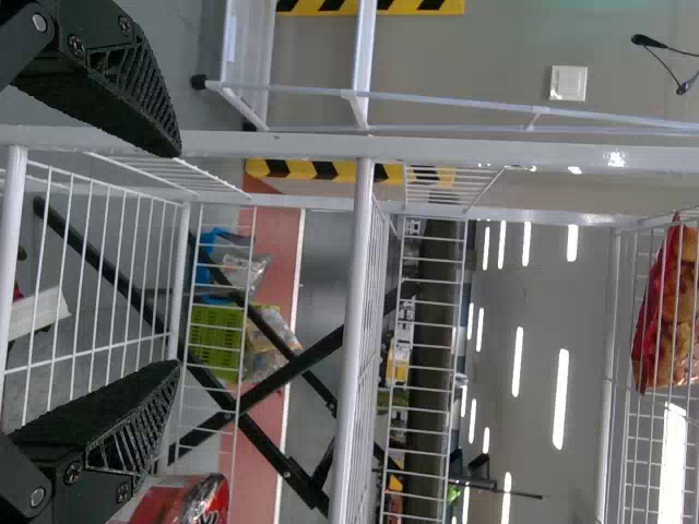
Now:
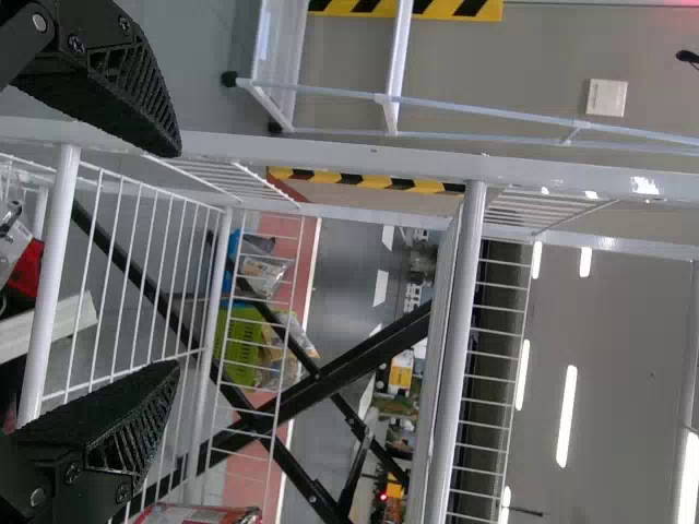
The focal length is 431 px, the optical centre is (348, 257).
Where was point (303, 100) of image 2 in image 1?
[274, 100]
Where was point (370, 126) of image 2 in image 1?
[342, 121]
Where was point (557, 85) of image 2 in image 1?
[520, 73]
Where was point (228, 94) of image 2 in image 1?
[199, 96]
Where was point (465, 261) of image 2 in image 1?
[357, 231]
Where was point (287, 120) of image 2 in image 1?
[261, 120]
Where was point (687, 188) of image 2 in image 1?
[537, 157]
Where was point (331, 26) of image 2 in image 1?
[299, 26]
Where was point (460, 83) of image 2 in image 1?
[427, 76]
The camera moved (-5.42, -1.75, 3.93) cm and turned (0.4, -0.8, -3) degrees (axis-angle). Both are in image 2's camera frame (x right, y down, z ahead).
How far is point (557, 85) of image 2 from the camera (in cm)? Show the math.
Match in image 1: (520, 73)
Lens distortion: small
With the camera's turn undone = (520, 73) rotated by (-0.4, 0.8, 3) degrees = (536, 85)
Shift in x = 536 - 557 = -21 px
Pixels from centre = 536 - 348 = 188 px
Depth = (focal length × move right - pixels from centre × move ahead) / shift = (431 × (-5.42) - 188 × 3.93) / (-21) = (-2336.02 - 738.84) / (-21) = -3074.86 / (-21) = 146.4 cm
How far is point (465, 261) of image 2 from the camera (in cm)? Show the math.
Match in image 1: (357, 231)
Lens distortion: small
With the camera's turn undone = (357, 231) rotated by (-0.4, 0.8, 3) degrees = (364, 235)
Shift in x = 364 - 465 = -101 px
Pixels from centre = 364 - 348 = 16 px
Depth = (focal length × move right - pixels from centre × move ahead) / shift = (431 × (-5.42) - 16 × 3.93) / (-101) = (-2336.02 - 62.88) / (-101) = -2398.9 / (-101) = 23.8 cm
